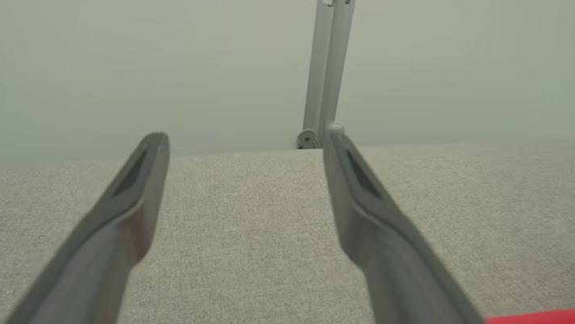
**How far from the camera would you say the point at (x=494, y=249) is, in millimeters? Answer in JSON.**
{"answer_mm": 311}

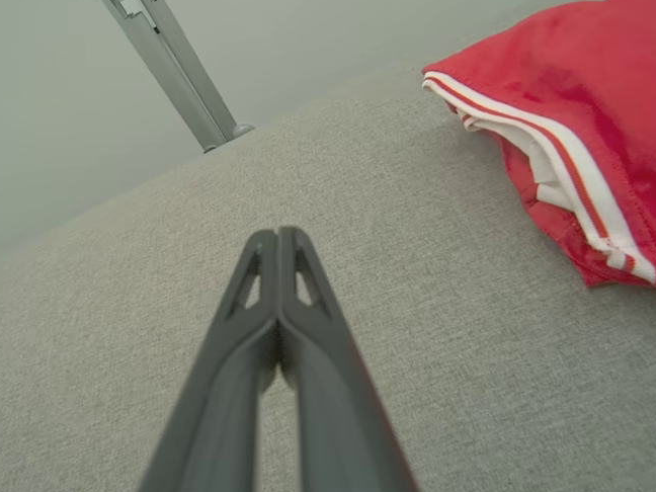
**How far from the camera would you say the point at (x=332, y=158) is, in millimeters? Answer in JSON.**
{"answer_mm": 375}

